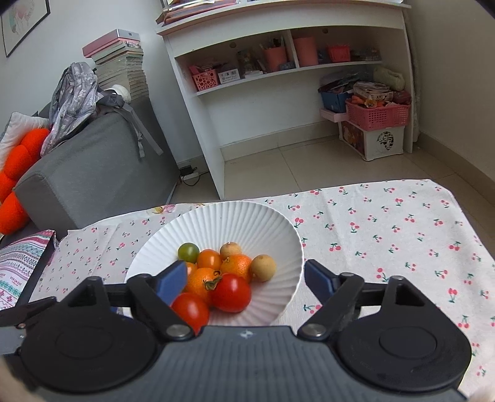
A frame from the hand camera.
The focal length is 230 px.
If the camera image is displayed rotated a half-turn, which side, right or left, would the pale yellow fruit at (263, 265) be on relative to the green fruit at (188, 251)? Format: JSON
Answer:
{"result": "left"}
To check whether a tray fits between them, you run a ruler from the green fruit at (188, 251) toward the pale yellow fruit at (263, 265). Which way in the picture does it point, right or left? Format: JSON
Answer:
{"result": "right"}
